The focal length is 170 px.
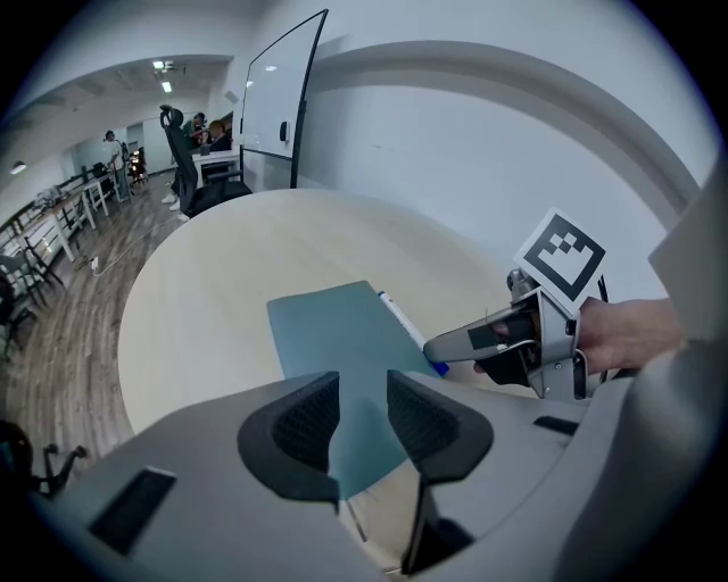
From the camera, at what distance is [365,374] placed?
0.173 meters

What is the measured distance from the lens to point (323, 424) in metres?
0.091

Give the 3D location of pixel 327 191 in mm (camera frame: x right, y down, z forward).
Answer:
(-166, -446, 709)

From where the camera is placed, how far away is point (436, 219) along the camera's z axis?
770 millimetres

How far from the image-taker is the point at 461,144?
21.56 inches

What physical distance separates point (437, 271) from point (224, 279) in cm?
42.8

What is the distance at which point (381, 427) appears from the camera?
0.441 ft

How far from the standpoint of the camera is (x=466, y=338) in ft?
0.481

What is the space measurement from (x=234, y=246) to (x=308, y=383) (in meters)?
0.331

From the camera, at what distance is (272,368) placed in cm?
16.2

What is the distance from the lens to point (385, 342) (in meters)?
0.208

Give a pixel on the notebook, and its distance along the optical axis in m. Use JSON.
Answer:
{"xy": [336, 335], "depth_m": 0.201}

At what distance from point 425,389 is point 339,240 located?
35.9 centimetres

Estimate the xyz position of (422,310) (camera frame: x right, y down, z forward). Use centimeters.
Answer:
(9.9, 3.6, 27.9)

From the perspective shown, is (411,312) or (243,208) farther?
(243,208)

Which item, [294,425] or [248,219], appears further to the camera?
[248,219]

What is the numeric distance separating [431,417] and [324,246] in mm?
345

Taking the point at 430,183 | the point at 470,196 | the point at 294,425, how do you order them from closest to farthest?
the point at 294,425, the point at 470,196, the point at 430,183
